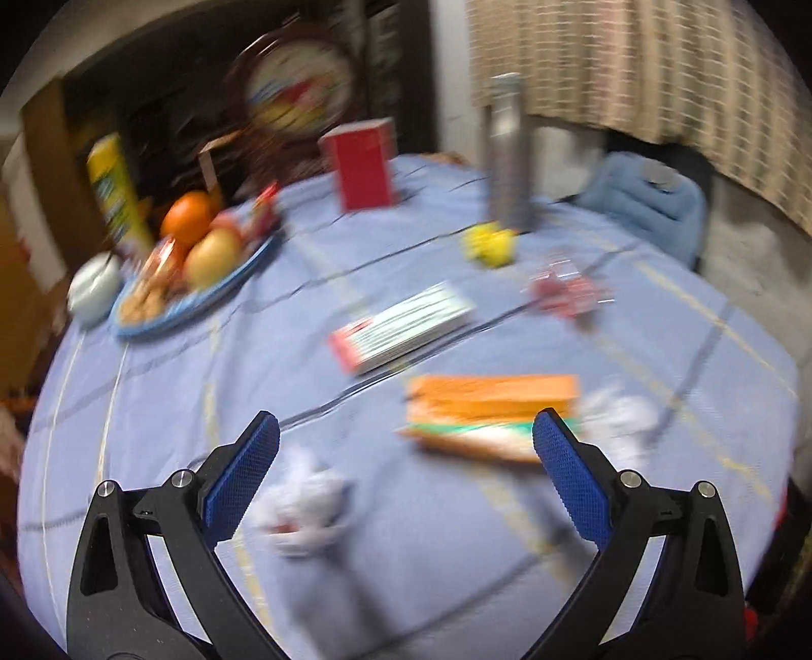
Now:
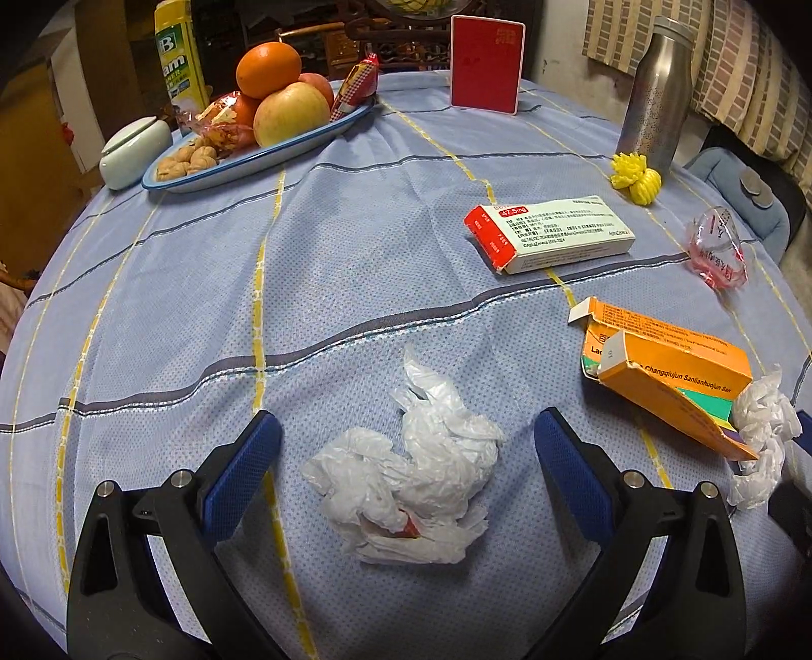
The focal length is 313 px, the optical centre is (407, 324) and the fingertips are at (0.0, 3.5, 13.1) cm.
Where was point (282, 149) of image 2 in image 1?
[212, 296]
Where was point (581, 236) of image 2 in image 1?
[415, 328]
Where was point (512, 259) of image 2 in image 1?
[360, 364]
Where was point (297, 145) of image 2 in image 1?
[222, 290]
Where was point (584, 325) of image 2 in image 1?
[419, 396]
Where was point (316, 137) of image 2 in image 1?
[235, 279]
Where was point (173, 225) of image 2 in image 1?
[144, 366]
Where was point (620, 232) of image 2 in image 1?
[452, 312]
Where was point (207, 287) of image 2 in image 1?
[179, 414]
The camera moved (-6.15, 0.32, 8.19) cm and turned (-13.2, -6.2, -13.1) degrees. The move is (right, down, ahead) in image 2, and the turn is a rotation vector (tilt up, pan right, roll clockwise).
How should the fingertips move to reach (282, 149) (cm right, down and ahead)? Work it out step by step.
Match in image 1: (212, 296)
Lens distortion: too large to triangulate
Depth by eye ≈ 23.1 cm
Right of the camera ≈ -11.0 cm
Down from the camera ≈ -15.6 cm
From the fingertips = (right, down, depth) - fingertips = (-11.0, -15.6, 23.1) - (0.0, 3.5, 13.1) = (-11.0, -19.1, 10.0) cm
Is that point where the fingertips would close? no
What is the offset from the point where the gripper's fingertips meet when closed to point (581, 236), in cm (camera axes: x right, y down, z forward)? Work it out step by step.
Match in image 1: (415, 328)
Lens distortion: too large to triangulate
Depth by eye ≈ 15.2 cm
Right of the camera ≈ 9.9 cm
Down from the camera ≈ -5.0 cm
From the fingertips = (right, down, depth) - fingertips = (9.9, -5.0, 15.2) - (0.0, 3.5, 13.1) = (9.9, -8.5, 2.1) cm
Is that point where the fingertips would close? no
